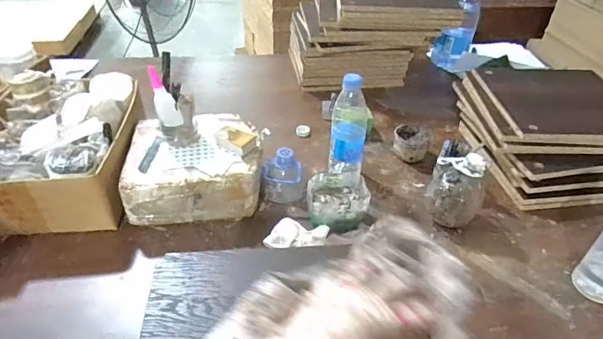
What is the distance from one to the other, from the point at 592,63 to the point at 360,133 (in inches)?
73.58

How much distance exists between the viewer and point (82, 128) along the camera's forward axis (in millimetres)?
720

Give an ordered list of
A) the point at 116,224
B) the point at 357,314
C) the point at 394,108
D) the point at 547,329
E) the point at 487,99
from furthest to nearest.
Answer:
the point at 394,108
the point at 487,99
the point at 116,224
the point at 547,329
the point at 357,314

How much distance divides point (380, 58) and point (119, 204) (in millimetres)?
703

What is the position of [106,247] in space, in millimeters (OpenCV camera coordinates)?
(-319, 128, 681)

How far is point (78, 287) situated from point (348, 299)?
463mm

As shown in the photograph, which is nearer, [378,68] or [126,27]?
[378,68]

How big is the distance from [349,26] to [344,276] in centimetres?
72.1

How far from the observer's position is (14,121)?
2.427ft

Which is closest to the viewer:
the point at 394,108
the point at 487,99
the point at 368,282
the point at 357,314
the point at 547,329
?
the point at 357,314

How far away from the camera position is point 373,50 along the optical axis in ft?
3.364

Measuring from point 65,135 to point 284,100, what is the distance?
21.38 inches

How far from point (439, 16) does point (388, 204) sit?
1.553ft

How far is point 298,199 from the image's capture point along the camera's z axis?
0.758m

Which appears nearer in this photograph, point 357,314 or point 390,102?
point 357,314

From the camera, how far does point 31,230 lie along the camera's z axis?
2.201 ft

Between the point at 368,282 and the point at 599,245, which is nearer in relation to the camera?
the point at 368,282

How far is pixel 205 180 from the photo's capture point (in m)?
0.670

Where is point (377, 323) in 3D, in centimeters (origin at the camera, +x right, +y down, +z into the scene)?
(5.6, 11.3, 30.6)

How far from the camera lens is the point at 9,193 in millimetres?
622

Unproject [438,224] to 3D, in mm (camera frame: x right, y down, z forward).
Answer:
(241, 98, 732)

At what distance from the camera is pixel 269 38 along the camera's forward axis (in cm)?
200.7

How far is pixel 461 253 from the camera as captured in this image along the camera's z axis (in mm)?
686
